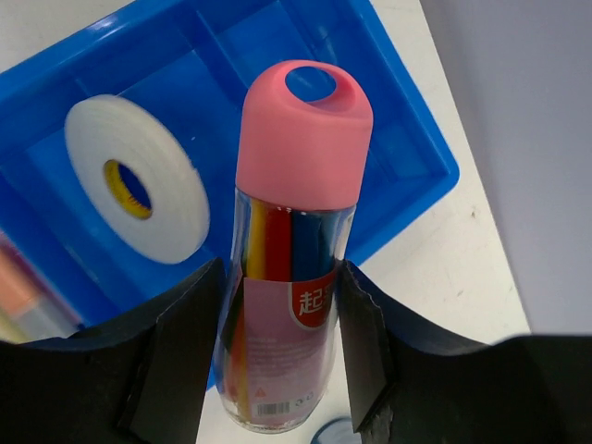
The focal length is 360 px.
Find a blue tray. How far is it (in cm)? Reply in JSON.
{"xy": [186, 59], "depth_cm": 26.6}
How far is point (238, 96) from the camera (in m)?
0.275
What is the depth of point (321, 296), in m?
0.126
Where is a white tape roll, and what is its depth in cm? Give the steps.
Pixel: (116, 142)
Opposite edges: (86, 99), (190, 255)
Span in the image = sqrt((190 - 86)^2 + (255 - 99)^2) = 187 px
Actual span ≈ 9.8 cm
Distance = focal length * actual span / span in the image = 360 * 9.8 / 187 = 18.9 cm
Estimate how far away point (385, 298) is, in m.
0.101
